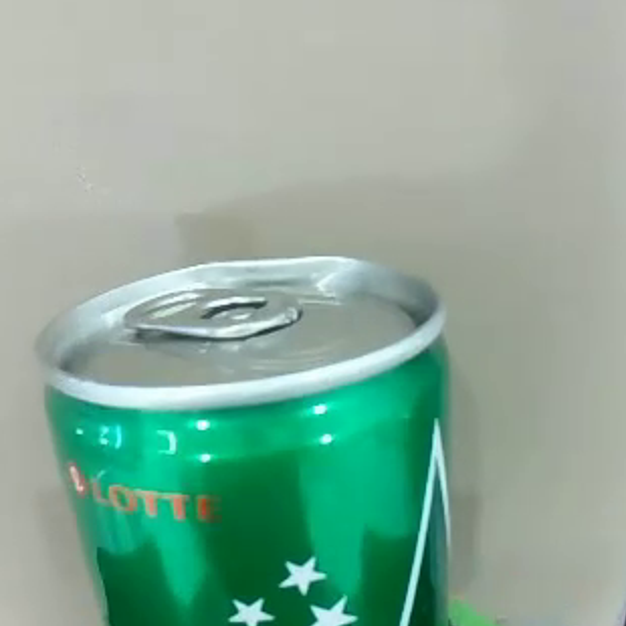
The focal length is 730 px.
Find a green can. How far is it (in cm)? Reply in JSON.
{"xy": [247, 412], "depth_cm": 8.1}
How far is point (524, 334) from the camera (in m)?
0.142
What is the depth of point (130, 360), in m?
0.094
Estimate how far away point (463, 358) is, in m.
0.144
